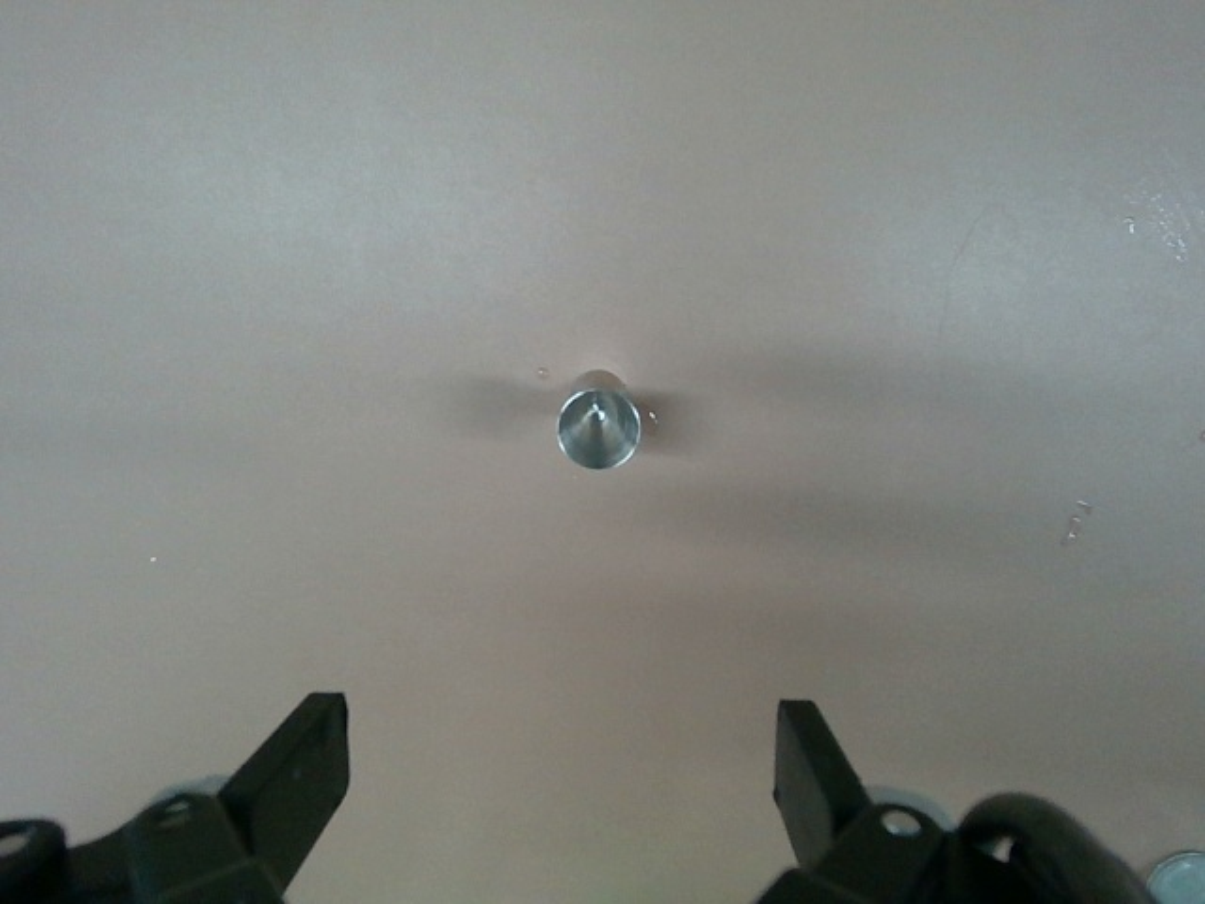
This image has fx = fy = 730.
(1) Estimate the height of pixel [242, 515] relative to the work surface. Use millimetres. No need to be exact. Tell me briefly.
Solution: Its height is 0 millimetres.
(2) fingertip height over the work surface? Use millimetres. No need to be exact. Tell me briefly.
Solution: I'd estimate 385 millimetres.
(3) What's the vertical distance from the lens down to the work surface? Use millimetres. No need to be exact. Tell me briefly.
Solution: It's 530 millimetres up.
